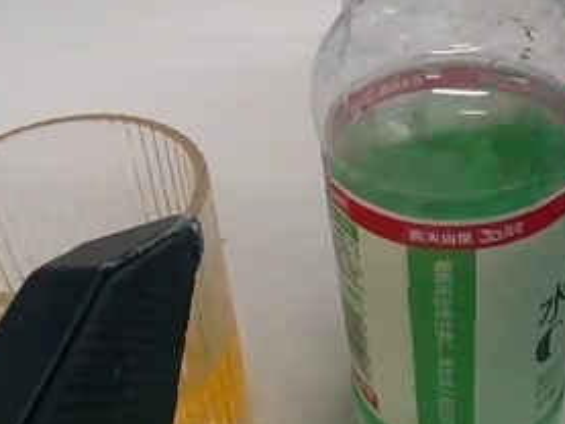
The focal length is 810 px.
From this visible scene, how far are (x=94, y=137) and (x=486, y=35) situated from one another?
114 millimetres

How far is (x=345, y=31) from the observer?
0.163m

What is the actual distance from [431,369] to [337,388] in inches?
2.69

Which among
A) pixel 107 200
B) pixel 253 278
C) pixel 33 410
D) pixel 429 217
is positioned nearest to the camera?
pixel 33 410

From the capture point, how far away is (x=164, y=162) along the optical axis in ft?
0.710

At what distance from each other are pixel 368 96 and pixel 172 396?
0.085m

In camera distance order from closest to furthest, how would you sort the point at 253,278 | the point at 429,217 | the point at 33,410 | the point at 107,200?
the point at 33,410, the point at 429,217, the point at 107,200, the point at 253,278

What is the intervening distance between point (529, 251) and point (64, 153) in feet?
0.401

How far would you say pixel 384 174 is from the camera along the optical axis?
0.542 feet

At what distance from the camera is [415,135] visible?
15.8 centimetres

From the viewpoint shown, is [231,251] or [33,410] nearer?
[33,410]

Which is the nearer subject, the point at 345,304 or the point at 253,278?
the point at 345,304

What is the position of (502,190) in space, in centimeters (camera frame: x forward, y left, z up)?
(16.0, -4.4, 0.4)

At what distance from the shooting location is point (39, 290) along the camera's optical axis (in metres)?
0.079

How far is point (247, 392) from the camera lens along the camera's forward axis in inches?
10.33

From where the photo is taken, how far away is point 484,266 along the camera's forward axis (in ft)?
0.560

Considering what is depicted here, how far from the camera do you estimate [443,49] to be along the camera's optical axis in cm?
15.1

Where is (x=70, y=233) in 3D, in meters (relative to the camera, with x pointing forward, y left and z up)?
(0.228, 0.057, -0.005)

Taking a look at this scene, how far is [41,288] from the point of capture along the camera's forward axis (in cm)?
7.9

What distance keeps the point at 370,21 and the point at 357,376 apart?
10.6 cm

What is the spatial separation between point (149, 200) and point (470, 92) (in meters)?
0.105

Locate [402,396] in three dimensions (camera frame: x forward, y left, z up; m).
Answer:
(0.208, -0.031, -0.047)
